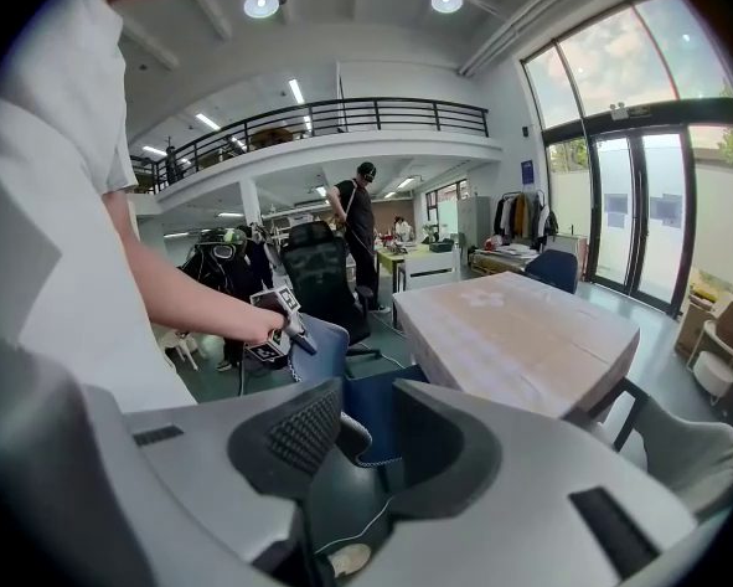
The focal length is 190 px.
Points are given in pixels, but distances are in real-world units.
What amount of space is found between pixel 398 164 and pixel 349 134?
5.464 ft

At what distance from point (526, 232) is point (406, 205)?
11.271 feet

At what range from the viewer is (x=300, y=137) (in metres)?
3.089

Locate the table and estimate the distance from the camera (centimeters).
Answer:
[521, 336], 41.0 centimeters

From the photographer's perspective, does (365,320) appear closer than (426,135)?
Yes

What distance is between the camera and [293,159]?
2895 millimetres

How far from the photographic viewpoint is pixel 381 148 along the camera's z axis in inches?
117.39

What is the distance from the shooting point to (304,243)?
1.382m

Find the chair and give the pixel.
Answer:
[321, 344]

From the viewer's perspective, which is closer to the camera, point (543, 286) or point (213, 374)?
point (543, 286)

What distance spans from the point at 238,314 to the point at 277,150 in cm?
388.4

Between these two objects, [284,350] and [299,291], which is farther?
[299,291]

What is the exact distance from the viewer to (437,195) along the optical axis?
16.745 ft

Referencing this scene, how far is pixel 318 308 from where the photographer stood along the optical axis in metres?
1.441

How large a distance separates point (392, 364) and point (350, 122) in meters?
4.354

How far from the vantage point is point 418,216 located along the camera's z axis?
5.327m

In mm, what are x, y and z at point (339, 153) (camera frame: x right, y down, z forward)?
(-511, -2567, 2940)

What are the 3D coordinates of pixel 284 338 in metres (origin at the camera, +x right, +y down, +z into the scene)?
(-0.167, 0.091, 0.361)

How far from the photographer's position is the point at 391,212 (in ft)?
17.270
